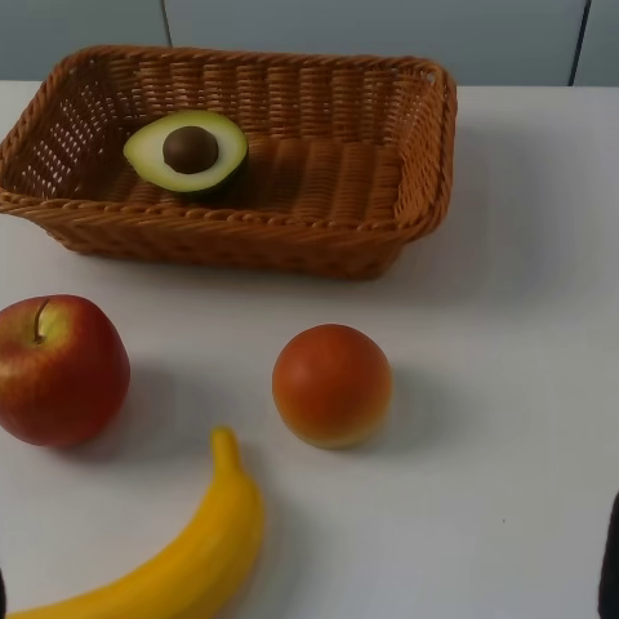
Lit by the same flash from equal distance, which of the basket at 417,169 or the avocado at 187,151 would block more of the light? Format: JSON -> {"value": "the basket"}
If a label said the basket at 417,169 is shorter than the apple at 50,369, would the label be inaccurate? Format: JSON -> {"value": "yes"}
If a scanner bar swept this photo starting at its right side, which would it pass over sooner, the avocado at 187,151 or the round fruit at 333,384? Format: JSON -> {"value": "the round fruit"}
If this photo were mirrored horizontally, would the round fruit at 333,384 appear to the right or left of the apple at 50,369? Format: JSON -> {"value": "left"}
